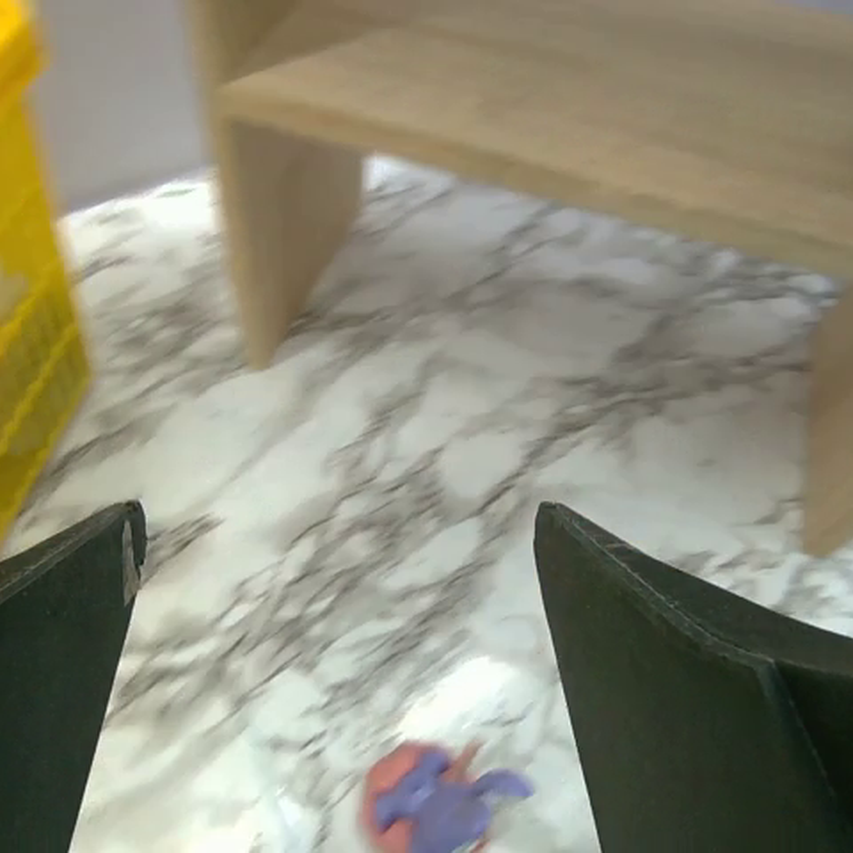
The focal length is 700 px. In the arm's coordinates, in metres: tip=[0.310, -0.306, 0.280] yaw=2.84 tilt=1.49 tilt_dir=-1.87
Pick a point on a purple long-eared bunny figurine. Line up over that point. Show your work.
Purple long-eared bunny figurine: at (446, 813)
Where the gripper would land: (335, 760)
Offset right in the image ~ 0.050 m
Offset up in the image ~ -0.030 m
Image right, in the arm's axes = (cos(yaw), sin(yaw)) = (cos(2.84), sin(2.84)) = (-0.955, 0.297)
Image up, in the arm's axes = (-sin(yaw), cos(yaw)) = (-0.297, -0.955)
Move = offset right * image right + offset up * image up = 0.050 * (-0.955, 0.297) + (-0.030) * (-0.297, -0.955) = (-0.039, 0.043) m
New position = tip + move = (0.310, -0.306) + (-0.039, 0.043) = (0.271, -0.263) m
Distance to move = sqrt((-0.039)**2 + 0.043**2) = 0.058 m
Lined up to begin with (within 0.02 m)? 0.058 >= 0.02, so no
